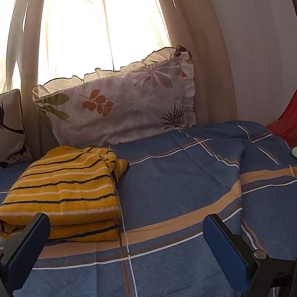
the spot at pixel (31, 244) vs the spot at pixel (19, 107) nearer	spot at pixel (31, 244)
lens-to-spot at pixel (175, 229) distance (cm)	22.9
the spot at pixel (250, 185) observed depth (cm)	28.6
distance to the spot at pixel (138, 69) minus distance to the spot at pixel (166, 295) (cm)	35.6
camera depth of the spot at pixel (180, 134) (cm)	51.4
the spot at pixel (250, 185) ↔ the spot at pixel (138, 69) distance (cm)	41.3
